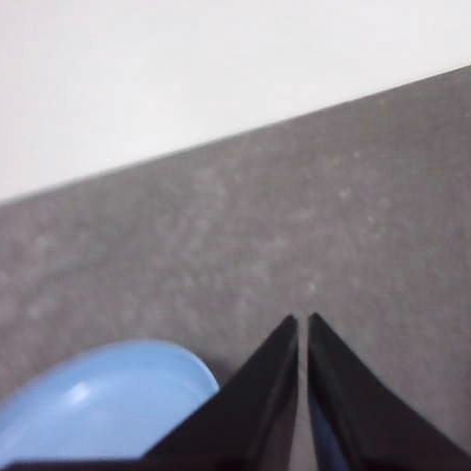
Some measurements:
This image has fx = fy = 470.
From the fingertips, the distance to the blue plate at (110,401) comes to 26.3 cm.
